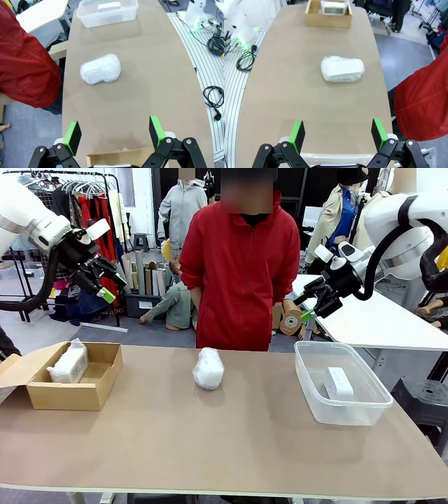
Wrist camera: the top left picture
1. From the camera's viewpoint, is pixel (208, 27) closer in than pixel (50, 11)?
Yes
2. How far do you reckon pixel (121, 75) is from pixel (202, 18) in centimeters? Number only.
75.5
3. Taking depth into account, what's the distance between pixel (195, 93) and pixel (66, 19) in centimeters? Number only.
125.6
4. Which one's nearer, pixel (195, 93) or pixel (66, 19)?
pixel (195, 93)
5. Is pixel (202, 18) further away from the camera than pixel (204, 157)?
Yes
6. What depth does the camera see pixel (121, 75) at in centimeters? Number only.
52.8
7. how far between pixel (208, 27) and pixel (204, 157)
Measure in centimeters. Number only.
90.8
